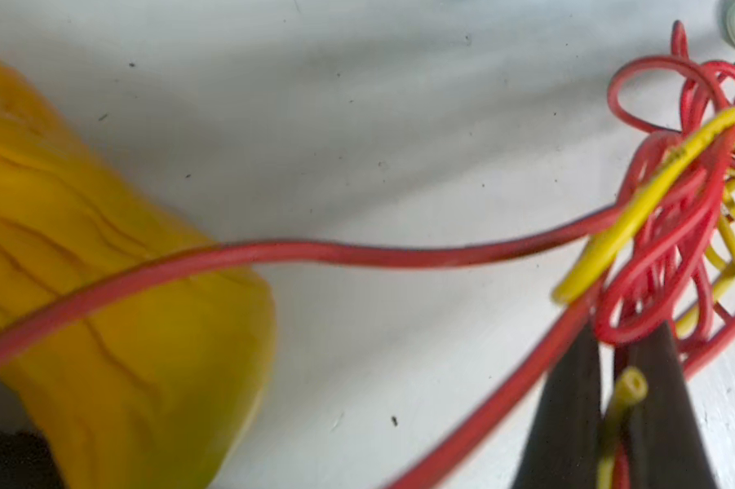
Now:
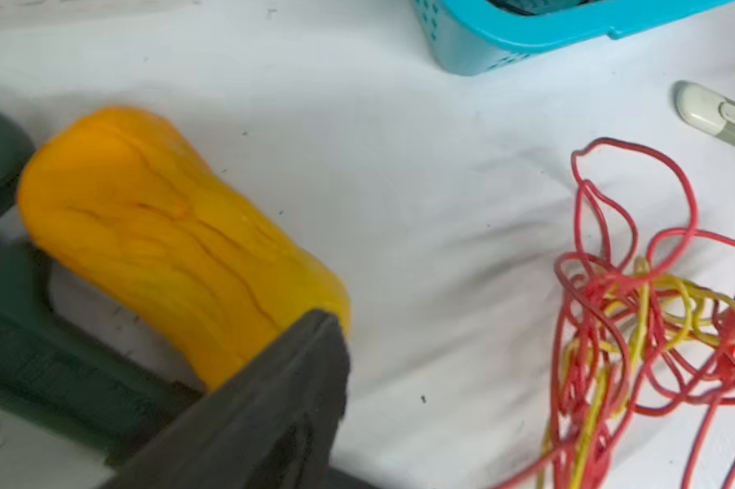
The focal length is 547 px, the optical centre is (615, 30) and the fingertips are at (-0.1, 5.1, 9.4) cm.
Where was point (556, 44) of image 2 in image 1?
out of view
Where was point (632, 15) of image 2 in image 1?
out of view
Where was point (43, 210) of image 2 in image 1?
out of view
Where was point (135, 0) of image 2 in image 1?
out of view
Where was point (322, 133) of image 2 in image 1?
[250, 62]
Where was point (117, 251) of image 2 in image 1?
out of view
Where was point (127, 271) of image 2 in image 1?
out of view
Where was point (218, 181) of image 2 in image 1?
[61, 143]
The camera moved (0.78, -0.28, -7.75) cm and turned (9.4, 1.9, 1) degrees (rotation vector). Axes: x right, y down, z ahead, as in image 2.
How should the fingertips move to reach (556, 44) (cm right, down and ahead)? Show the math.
In image 1: out of view, so can't triangulate
Depth ≈ 20.3 cm
Right of the camera = (x − centre x) × depth / focal length = (556 − 615) × 20.3 / 547 = -2.2 cm
Down from the camera = (y − centre y) × depth / focal length = (44 − 30) × 20.3 / 547 = 0.5 cm
From the fingertips = (right, down, depth) − fingertips = (-2.2, 0.5, 20.3) − (-0.1, 5.1, 9.4) = (-2.1, -4.6, 10.9) cm
If I closed now, would that point be between the fingertips? no
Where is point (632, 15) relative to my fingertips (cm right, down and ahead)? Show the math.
In image 1: out of view, so can't triangulate
Depth ≈ 22.9 cm
Right of the camera = (x − centre x) × depth / focal length = (632 − 615) × 22.9 / 547 = 0.7 cm
Down from the camera = (y − centre y) × depth / focal length = (15 − 30) × 22.9 / 547 = -0.6 cm
From the fingertips = (right, down, depth) − fingertips = (0.7, -0.6, 22.9) − (-0.1, 5.1, 9.4) = (0.8, -5.7, 13.5) cm
If I closed now, would that point be between the fingertips? no
